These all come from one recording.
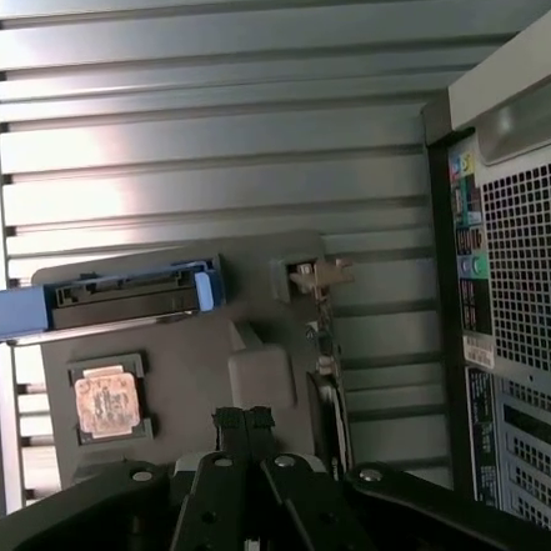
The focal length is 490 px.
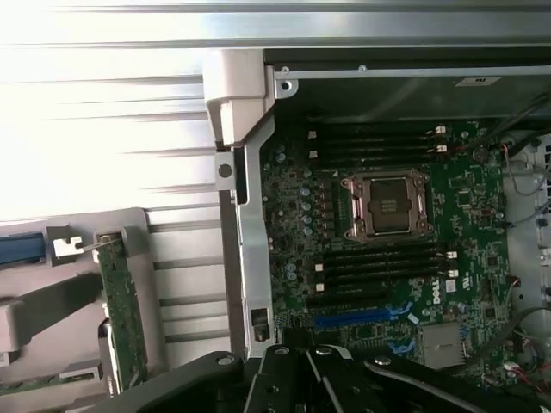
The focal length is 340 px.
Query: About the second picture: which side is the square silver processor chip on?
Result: right
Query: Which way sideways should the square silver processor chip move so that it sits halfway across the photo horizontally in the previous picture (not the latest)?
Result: right
